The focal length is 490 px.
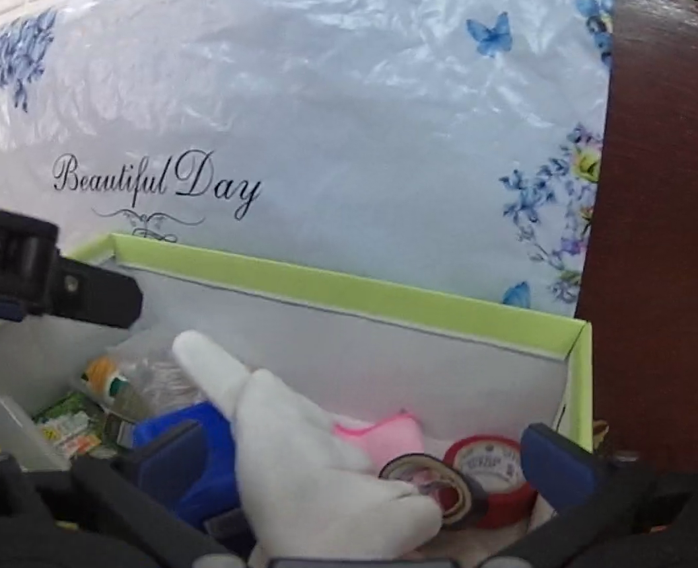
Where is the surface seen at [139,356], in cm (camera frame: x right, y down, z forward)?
(-11.8, 4.0, 25.7)

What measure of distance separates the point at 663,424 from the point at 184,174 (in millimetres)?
285

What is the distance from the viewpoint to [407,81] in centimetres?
19.6

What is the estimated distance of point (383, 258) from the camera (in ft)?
0.753

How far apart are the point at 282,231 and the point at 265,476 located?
0.444 ft

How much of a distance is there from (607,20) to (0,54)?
1.295 ft

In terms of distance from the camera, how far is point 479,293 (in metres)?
0.219

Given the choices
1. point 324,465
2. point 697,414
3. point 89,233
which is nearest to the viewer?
point 324,465

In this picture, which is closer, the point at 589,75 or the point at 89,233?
the point at 589,75

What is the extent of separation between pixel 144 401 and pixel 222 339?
0.075 meters

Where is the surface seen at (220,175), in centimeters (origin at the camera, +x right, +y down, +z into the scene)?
(-6.7, -5.6, 24.5)

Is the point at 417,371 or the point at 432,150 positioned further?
the point at 417,371

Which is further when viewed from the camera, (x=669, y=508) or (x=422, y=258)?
(x=422, y=258)

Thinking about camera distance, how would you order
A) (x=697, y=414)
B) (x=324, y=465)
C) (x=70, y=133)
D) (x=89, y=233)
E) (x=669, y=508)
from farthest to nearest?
(x=89, y=233), (x=70, y=133), (x=697, y=414), (x=324, y=465), (x=669, y=508)

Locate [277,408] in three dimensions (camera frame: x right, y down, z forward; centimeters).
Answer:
(-2.4, 4.1, 16.0)

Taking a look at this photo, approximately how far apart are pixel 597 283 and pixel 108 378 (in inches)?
10.19

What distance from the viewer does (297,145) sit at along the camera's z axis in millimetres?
224

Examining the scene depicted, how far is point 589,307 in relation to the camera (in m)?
0.203

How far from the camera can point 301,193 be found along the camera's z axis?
0.232 meters

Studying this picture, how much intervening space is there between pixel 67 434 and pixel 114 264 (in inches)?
4.54

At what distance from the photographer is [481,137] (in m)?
0.194

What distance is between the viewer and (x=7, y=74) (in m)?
0.278

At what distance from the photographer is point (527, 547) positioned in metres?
0.060
